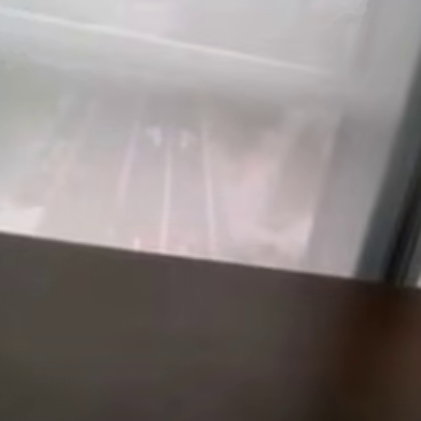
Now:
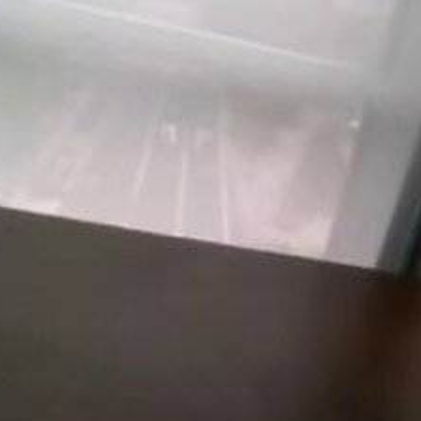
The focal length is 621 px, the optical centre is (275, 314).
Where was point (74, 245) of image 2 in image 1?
[50, 258]
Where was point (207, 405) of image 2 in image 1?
[181, 419]
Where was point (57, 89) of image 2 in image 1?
[34, 99]
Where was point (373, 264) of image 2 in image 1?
[352, 269]
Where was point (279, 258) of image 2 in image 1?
[258, 266]
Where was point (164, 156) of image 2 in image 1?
[144, 164]
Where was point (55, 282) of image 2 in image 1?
[30, 297]
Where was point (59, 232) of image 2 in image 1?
[35, 244]
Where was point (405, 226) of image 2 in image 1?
[388, 229]
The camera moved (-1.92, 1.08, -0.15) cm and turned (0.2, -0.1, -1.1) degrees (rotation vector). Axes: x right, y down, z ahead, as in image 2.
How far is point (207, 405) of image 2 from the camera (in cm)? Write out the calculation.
In image 1: (181, 419)
Lens distortion: small
With the camera's turn undone = (181, 419) rotated by (-0.2, 0.1, 1.1) degrees = (180, 419)
Parallax in x = 180 - 207 = -27 px
Pixels from centre = 180 - 275 = -95 px
Depth = (focal length * move right - pixels from centre * move ahead) / parallax = (621 * (-1.92) - (-95) * (-0.15)) / (-27) = (-1192.32 - 14.25) / (-27) = -1206.57 / (-27) = 44.7 cm
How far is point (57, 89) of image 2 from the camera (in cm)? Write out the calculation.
In image 1: (34, 99)
Lens distortion: small
With the camera's turn undone = (34, 99) rotated by (-0.2, 0.1, 1.1) degrees = (40, 97)
Parallax in x = 40 - 57 = -17 px
Pixels from centre = 40 - 275 = -235 px
Depth = (focal length * move right - pixels from centre * move ahead) / parallax = (621 * (-1.92) - (-235) * (-0.15)) / (-17) = (-1192.32 - 35.25) / (-17) = -1227.57 / (-17) = 72.2 cm
